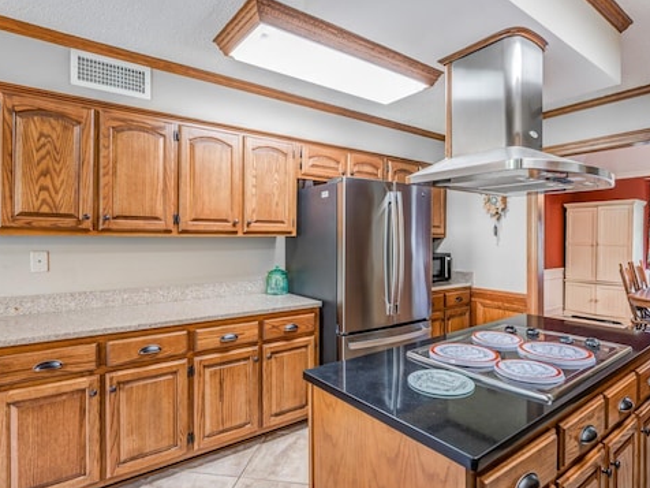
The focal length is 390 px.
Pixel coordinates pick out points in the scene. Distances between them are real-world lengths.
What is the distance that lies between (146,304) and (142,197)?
2.40ft

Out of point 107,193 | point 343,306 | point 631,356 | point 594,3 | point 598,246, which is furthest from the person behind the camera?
point 598,246

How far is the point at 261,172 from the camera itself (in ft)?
9.50

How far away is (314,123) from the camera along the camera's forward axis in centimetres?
332

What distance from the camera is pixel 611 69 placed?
6.66 ft

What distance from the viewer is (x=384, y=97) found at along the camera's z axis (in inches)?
110

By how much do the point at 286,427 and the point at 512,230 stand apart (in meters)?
2.68

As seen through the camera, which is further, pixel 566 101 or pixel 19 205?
pixel 566 101

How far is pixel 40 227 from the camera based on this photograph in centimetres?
214

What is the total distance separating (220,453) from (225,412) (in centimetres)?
28

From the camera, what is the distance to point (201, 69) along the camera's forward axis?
2.68 m

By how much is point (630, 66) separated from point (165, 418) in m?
3.64

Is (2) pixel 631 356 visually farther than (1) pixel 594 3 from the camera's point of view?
No

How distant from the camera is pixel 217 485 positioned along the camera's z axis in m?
2.20

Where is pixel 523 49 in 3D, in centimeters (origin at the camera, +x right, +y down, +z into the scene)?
(86, -83, 167)

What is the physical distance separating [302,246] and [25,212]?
5.64 ft

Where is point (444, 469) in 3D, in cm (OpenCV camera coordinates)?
(28, 53, 93)

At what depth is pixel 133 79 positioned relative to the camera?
2498mm

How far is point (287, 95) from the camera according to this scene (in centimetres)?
309

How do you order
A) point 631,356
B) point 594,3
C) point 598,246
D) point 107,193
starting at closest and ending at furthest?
point 631,356
point 594,3
point 107,193
point 598,246

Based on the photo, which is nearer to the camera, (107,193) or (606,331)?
(606,331)

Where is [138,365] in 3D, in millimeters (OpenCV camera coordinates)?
(-1000, 652, 2154)

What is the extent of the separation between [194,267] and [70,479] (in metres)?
1.38
